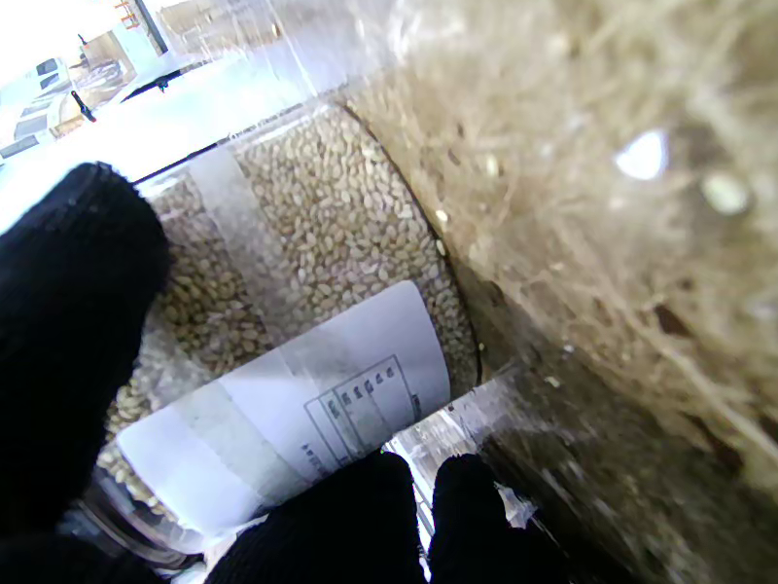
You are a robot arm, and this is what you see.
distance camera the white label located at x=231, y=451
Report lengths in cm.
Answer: Along the camera's viewing axis, the white label located at x=231, y=451 is 10 cm out.
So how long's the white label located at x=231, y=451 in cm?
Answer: The span of the white label located at x=231, y=451 along its longest direction is 6 cm.
